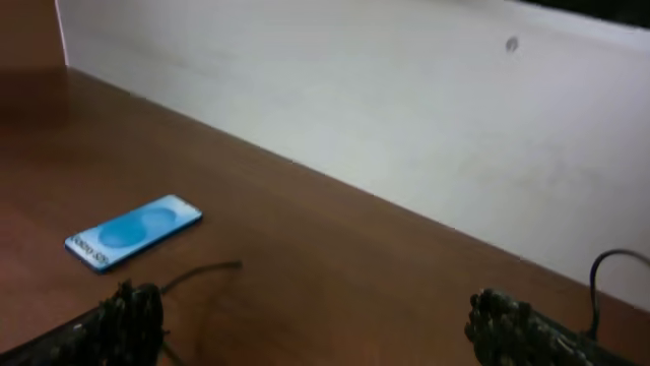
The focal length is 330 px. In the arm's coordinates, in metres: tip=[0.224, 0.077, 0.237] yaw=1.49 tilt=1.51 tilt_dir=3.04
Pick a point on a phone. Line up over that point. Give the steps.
Phone: at (132, 232)
Going straight down, the gripper lands: below the image
Offset right in the image ≈ -0.204 m
Offset up in the image ≈ 0.281 m
Image right, in the arm's axes = (cos(yaw), sin(yaw)) = (cos(1.49), sin(1.49)) = (0.081, 0.997)
Image up, in the arm's axes = (-sin(yaw), cos(yaw)) = (-0.997, 0.081)
Move = offset right × image right + offset up × image up = -0.204 × (0.081, 0.997) + 0.281 × (-0.997, 0.081) = (-0.297, -0.181) m
New position = tip + move = (0.224, 0.077) + (-0.297, -0.181) = (-0.073, -0.104) m
Length of the move = √((-0.297)² + (-0.181)²) = 0.348 m
Lined up before moving (within 0.02 m)? 0.348 ≥ 0.02, so no
